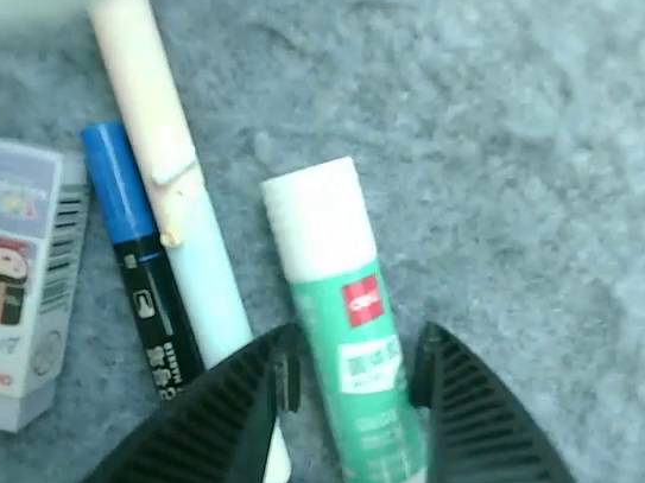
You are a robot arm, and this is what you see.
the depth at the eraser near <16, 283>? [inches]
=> About 4 in
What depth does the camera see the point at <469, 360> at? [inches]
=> About 4 in
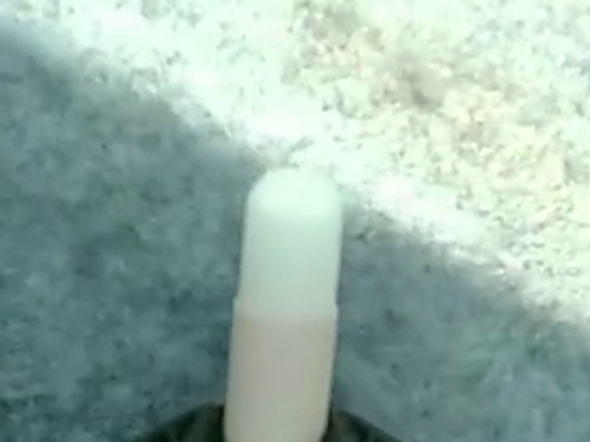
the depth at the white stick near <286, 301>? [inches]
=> About 5 in
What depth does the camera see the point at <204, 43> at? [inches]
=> About 5 in
